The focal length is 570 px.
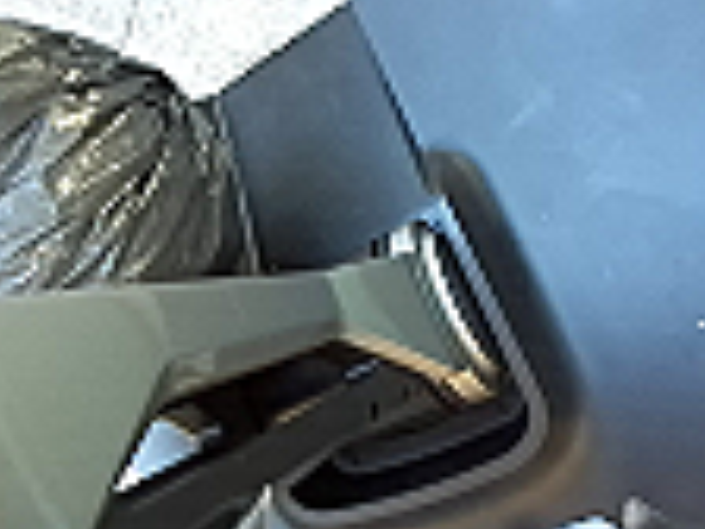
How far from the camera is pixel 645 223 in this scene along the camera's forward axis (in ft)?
1.198

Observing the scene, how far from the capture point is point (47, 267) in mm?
294

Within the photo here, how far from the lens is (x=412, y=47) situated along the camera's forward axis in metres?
0.457

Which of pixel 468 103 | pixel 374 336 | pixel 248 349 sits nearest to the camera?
pixel 248 349

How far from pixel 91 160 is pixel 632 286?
1.082 feet

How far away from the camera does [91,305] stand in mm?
144

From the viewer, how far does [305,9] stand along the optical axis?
797mm

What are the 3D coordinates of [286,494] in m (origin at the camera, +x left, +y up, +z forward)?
(0.047, -0.167, 0.417)

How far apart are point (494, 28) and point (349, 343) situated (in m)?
0.293

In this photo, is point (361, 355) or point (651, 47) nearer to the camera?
point (361, 355)

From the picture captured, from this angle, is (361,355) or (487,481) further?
(487,481)

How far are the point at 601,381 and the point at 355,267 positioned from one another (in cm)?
18.5

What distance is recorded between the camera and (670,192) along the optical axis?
1.189 ft

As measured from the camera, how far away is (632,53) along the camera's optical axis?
389 millimetres

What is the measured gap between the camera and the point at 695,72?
1.210 ft

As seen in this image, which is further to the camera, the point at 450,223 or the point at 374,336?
the point at 450,223

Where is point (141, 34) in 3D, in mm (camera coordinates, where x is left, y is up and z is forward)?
(344, 377, 932)

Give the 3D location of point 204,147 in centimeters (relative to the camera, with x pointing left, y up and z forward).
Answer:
(8.9, 7.1, 34.6)

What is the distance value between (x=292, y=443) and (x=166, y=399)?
7.6cm

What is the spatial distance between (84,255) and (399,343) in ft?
0.554

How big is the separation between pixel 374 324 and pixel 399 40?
0.913 feet

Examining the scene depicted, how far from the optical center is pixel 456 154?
42.6 centimetres

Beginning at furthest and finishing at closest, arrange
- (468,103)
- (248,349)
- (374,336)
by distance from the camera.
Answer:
(468,103), (374,336), (248,349)
